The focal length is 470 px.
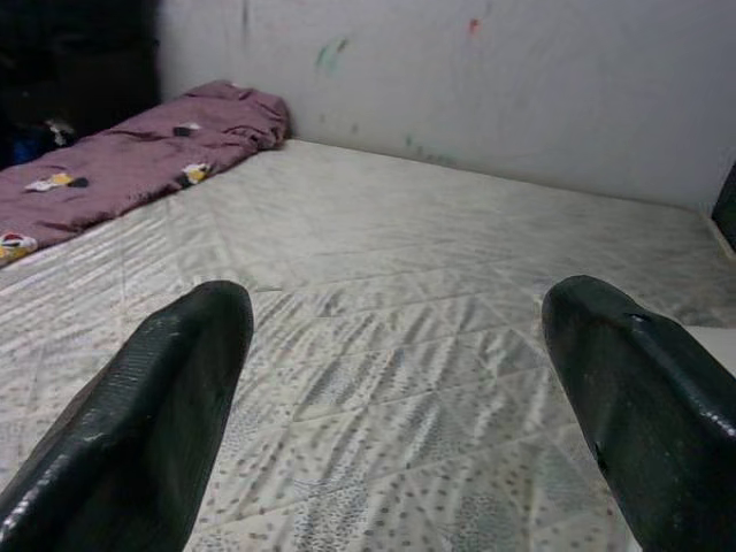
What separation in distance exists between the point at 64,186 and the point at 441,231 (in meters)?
0.863

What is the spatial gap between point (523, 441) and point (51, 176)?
118.6cm

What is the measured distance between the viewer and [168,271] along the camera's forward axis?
81.7cm

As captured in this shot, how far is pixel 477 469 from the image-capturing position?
517mm

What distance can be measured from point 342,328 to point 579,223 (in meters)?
0.690

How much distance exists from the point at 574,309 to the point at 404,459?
47.4cm

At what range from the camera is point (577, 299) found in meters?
0.089

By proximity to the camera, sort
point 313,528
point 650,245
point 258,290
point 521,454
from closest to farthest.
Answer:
1. point 313,528
2. point 521,454
3. point 258,290
4. point 650,245

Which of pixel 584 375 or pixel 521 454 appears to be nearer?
pixel 584 375

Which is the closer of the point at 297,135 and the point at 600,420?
the point at 600,420

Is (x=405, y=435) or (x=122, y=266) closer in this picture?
(x=405, y=435)

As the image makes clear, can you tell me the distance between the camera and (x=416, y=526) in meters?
0.456

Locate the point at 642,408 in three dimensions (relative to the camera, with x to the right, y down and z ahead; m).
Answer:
(0.040, 0.020, 0.069)

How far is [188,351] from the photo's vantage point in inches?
2.77

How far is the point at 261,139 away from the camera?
4.581 feet

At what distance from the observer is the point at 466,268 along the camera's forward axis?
2.916 feet

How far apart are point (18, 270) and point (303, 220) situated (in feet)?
1.704

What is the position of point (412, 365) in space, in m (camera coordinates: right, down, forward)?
(0.058, 0.125, 0.652)

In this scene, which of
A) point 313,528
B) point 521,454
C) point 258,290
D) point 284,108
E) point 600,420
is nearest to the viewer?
point 600,420

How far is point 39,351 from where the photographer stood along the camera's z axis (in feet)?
2.064

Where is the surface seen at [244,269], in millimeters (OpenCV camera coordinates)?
(-226, -11, 837)

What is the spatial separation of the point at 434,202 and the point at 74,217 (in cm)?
78.3

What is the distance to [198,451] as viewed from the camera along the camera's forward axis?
0.075 m
